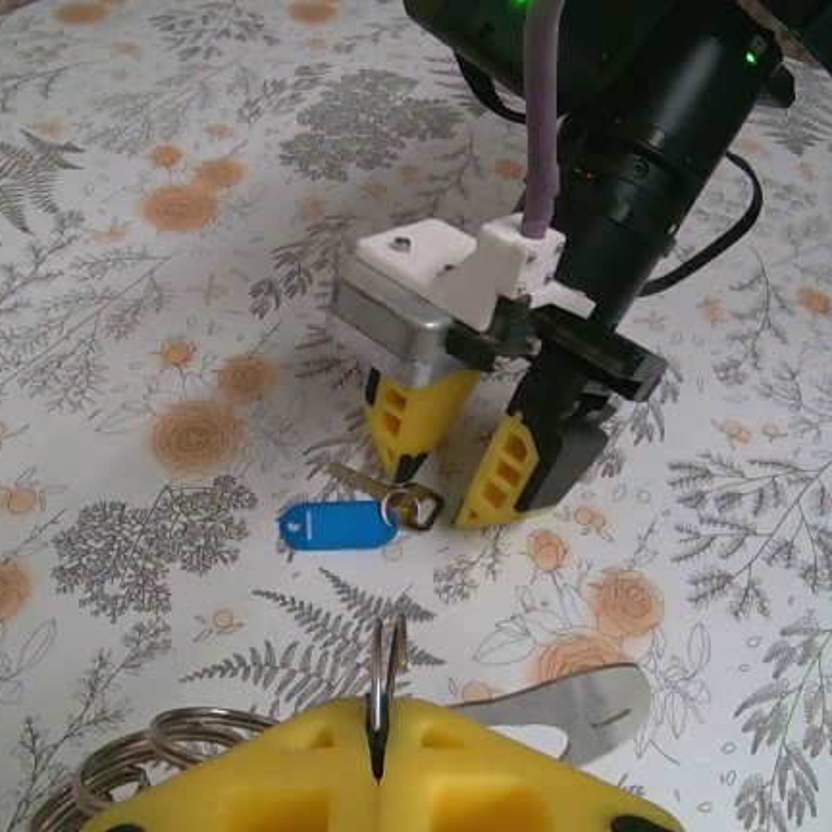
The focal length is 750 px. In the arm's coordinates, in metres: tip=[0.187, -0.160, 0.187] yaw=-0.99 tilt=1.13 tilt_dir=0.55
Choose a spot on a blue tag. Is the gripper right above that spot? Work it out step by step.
Blue tag: at (334, 522)
Where the gripper would land: below the image
Error right in the image ≈ -0.006 m
Error up in the image ≈ 0.145 m
Image right, in the arm's axes = (cos(yaw), sin(yaw)) = (cos(-0.99), sin(-0.99)) = (0.549, -0.836)
Image up, in the arm's axes = (-sin(yaw), cos(yaw)) = (0.836, 0.549)
Move = error right × image right + error up × image up = -0.006 × (0.549, -0.836) + 0.145 × (0.836, 0.549) = (0.118, 0.085) m
Goal = tip + move = (0.187, -0.160) + (0.118, 0.085) = (0.305, -0.075) m
Length of the move = √(0.118² + 0.085²) = 0.145 m
Lined up (within 0.02 m)? 0.145 ≥ 0.02, so no
